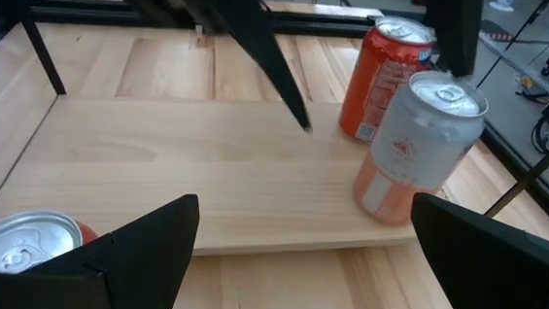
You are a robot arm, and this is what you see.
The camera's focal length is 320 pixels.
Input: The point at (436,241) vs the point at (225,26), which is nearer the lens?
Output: point at (436,241)
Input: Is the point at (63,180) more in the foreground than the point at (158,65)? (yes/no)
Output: Yes
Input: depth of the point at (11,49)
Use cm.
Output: 49.0
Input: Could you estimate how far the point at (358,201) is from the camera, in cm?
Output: 30.2
